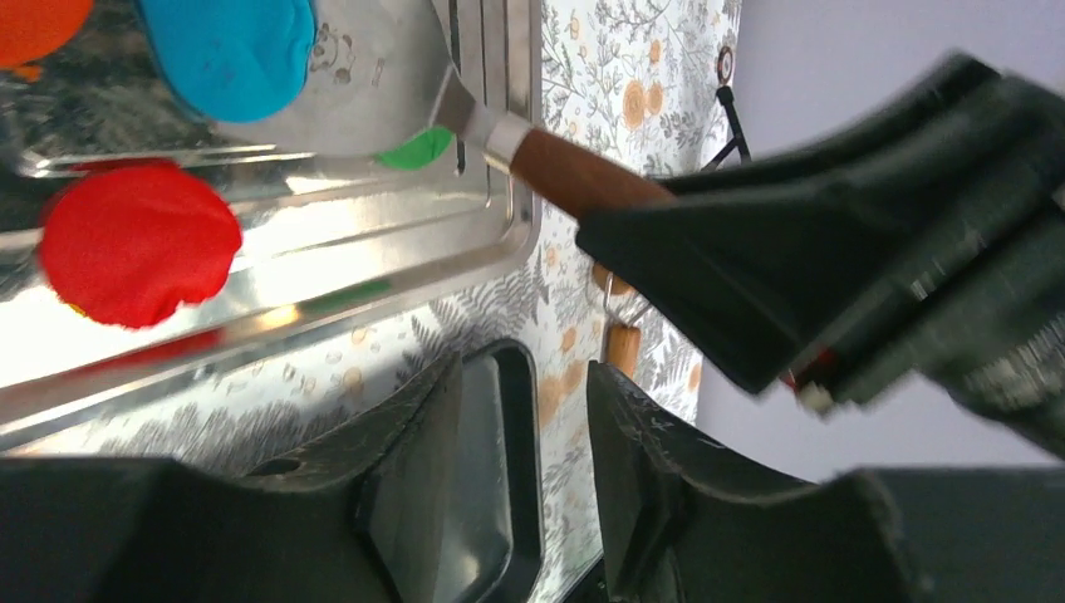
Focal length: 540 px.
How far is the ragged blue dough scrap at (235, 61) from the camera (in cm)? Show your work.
Physical size ≈ 5.0 cm
Edges: (157, 61), (307, 61)
Size in the image = 307 - 157 = 150 px
Distance from the camera = focal length * physical size / size in the image = 540 * 5.0 / 150 = 18.0 cm
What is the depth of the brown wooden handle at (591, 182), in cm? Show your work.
Physical size ≈ 2.2 cm
Edges: (574, 217), (603, 158)
Size in the image = sqrt((603 - 574)^2 + (217 - 158)^2) = 66 px
Distance from the camera = focal length * physical size / size in the image = 540 * 2.2 / 66 = 18.0 cm
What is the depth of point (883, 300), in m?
0.14
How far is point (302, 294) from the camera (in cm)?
25.4
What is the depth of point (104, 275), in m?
0.18
